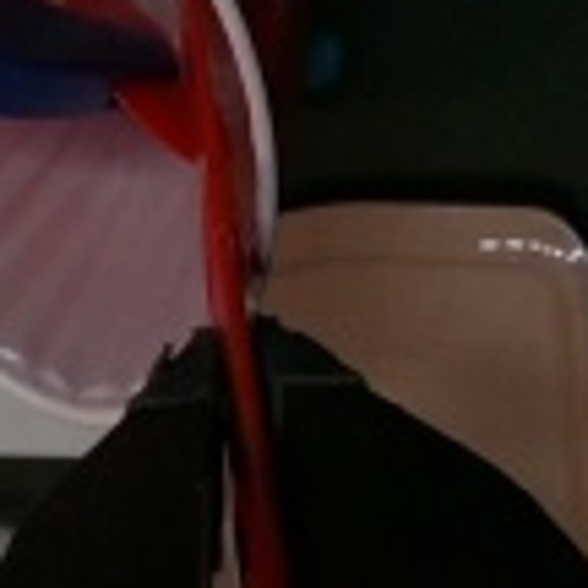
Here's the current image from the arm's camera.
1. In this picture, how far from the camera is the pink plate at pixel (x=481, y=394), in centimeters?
around 28.0 cm
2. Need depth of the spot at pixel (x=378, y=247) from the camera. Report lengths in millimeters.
around 271 mm
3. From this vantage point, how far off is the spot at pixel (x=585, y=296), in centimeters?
around 25.6 cm
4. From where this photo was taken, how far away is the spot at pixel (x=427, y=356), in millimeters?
around 281 mm
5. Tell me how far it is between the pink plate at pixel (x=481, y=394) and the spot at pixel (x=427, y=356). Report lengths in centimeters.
around 1.9 cm
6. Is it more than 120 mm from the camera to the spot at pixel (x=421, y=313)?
yes
